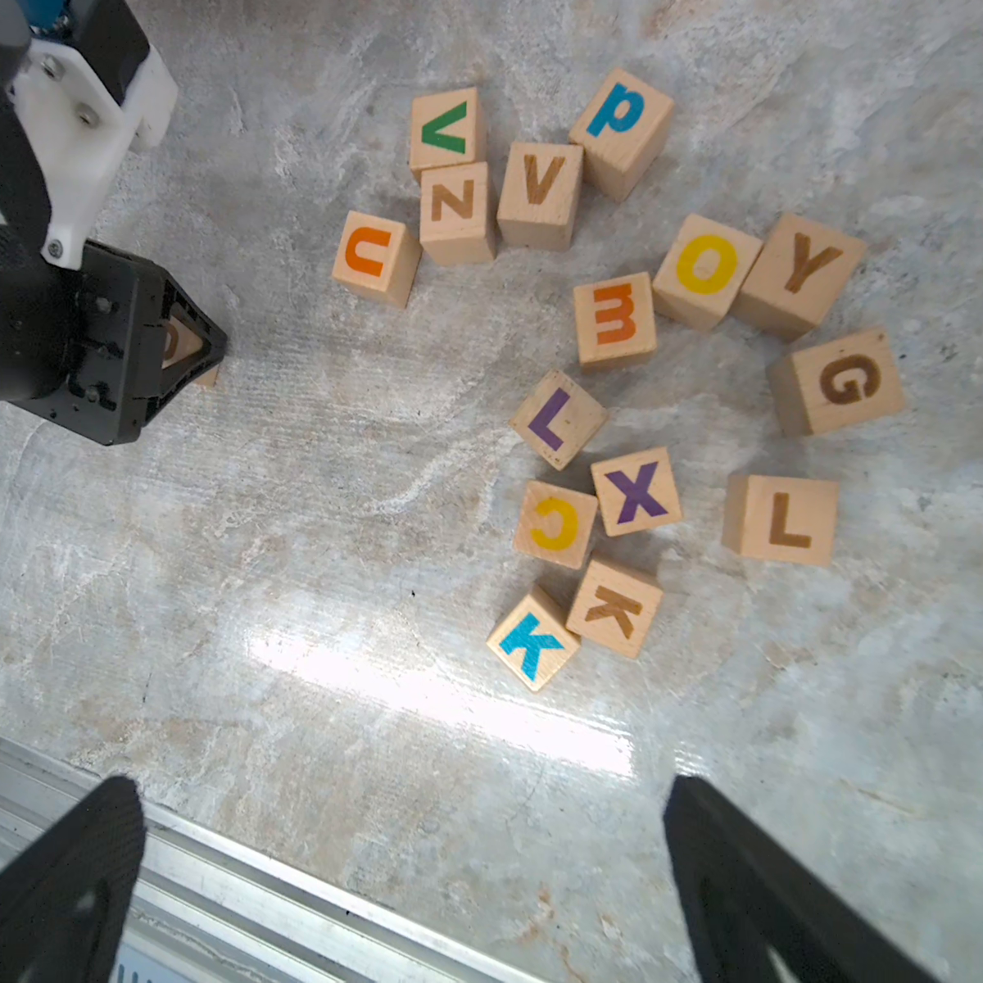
In my own camera frame, to point at the block at column 805, row 264 I have to go up.
With respect to the gripper tips, the lateral displacement of the block at column 805, row 264 is six inches to the right.
Along the gripper's pointing direction, the block at column 805, row 264 lies ahead of the fingertips by six inches.
